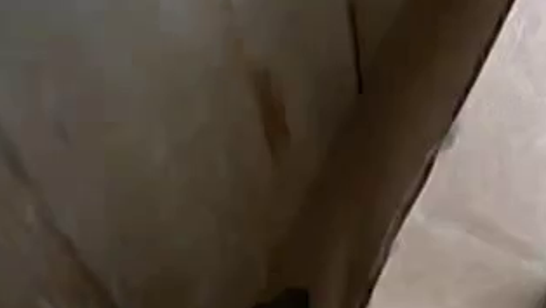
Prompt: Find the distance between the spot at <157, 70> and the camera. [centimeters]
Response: 18.4 cm

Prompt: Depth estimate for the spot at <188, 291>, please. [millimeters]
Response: 221 mm

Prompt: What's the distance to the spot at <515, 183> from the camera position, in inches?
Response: 3.4 in

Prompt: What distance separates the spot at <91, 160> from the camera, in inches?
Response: 7.2 in

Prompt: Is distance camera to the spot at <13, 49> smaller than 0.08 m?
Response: no

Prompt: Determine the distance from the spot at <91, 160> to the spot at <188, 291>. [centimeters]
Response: 6.6 cm

